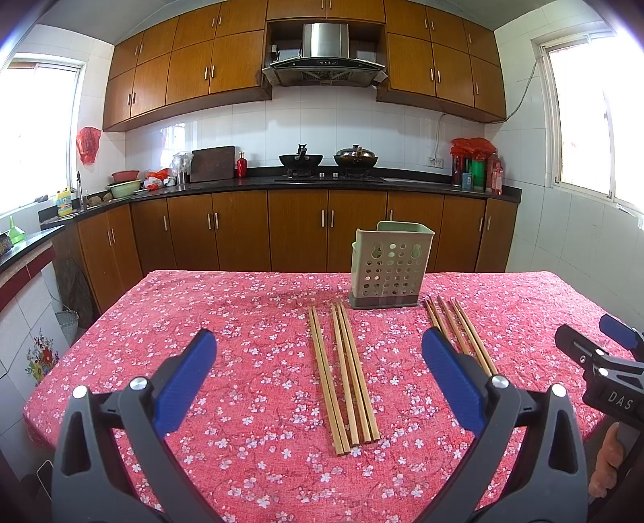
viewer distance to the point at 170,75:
1291 millimeters
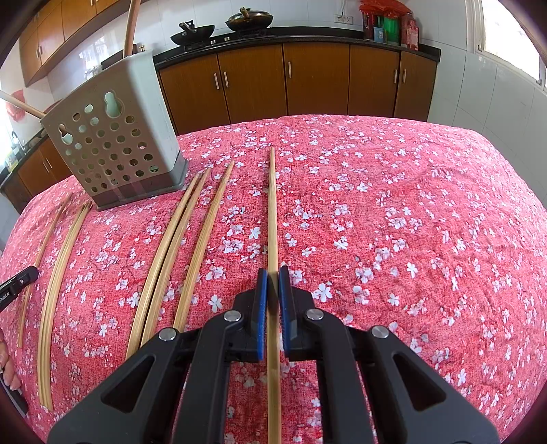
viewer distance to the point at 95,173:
163 millimeters
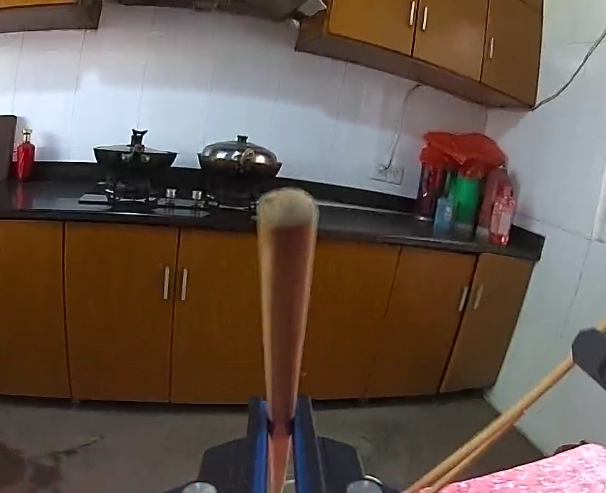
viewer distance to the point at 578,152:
1634 millimeters
